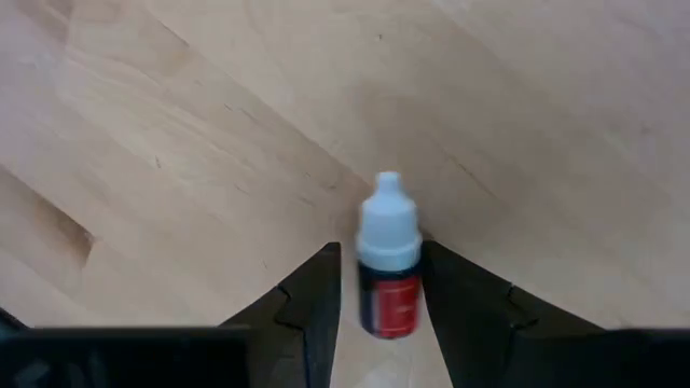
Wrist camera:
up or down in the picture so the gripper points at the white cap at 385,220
up
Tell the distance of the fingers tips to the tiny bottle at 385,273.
1.6cm
